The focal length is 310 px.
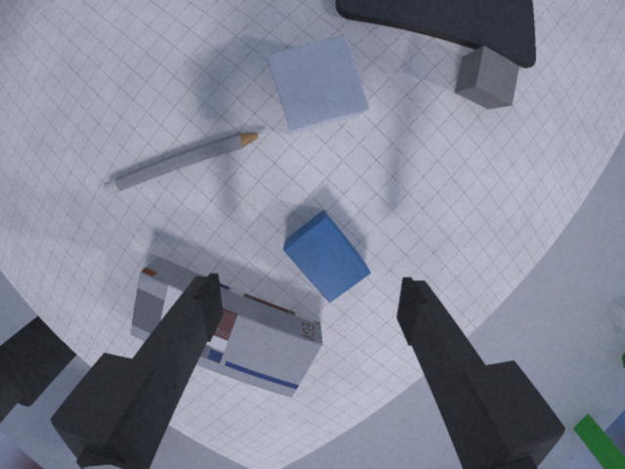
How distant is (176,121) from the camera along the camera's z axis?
182 millimetres

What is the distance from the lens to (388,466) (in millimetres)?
1621

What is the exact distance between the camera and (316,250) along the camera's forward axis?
0.609 feet

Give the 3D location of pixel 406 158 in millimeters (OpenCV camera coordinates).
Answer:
(63, -50, 194)

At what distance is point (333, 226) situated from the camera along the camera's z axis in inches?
7.17

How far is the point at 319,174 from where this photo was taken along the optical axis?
0.195 meters

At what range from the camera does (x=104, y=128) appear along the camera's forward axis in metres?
0.180

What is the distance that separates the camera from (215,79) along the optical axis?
176 millimetres

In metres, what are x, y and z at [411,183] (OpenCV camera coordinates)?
(0.067, -0.035, 0.198)

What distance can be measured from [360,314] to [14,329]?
2373 mm

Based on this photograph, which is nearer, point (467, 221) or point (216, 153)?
point (216, 153)

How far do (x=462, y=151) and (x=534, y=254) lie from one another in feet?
0.383

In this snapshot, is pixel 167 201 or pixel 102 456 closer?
pixel 102 456

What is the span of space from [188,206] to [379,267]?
140 mm

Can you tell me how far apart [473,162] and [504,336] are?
158.0cm

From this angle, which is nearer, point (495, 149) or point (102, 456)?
point (102, 456)

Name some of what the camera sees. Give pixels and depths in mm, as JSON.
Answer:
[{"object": "box", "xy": [242, 334], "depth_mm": 191}, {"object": "block", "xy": [326, 256], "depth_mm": 187}, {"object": "pencil", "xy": [180, 160], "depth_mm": 180}, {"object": "cube", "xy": [487, 78], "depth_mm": 151}]

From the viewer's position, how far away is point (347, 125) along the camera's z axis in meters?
0.187
